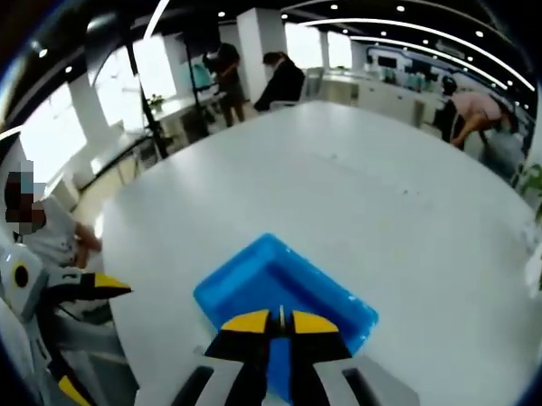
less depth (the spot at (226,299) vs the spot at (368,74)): spot at (226,299)
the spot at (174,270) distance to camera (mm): 271
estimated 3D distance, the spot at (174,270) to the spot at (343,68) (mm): 5521
